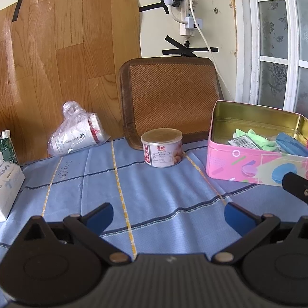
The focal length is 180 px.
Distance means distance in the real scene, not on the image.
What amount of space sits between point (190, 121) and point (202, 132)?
113mm

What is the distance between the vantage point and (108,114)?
0.548 m

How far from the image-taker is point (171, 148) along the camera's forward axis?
33.5 cm

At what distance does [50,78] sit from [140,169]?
0.398 meters

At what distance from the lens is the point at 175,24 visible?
480 millimetres

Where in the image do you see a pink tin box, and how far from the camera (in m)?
[257, 166], 0.257 m

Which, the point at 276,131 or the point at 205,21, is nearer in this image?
the point at 276,131

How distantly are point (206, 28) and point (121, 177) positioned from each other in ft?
1.965

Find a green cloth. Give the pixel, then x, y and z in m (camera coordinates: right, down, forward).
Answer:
(260,139), at (0.222, -0.032, 0.325)

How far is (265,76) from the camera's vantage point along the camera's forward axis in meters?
0.556

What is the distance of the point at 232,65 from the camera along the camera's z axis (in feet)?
2.034

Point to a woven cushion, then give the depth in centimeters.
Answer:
[169, 99], 55.0 centimeters

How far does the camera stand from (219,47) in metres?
0.568

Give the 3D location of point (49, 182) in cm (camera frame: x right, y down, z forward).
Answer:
(-23.5, 5.9, 34.6)

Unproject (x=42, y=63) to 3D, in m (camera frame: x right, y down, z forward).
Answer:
(-0.338, -0.272, 0.403)

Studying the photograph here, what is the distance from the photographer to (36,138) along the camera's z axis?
49.3 cm

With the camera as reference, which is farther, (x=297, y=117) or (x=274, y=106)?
(x=274, y=106)

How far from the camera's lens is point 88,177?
13.67 inches

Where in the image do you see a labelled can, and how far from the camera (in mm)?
[162, 148], 331 mm

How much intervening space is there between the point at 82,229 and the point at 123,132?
501 millimetres

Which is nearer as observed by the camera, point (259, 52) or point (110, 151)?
point (110, 151)
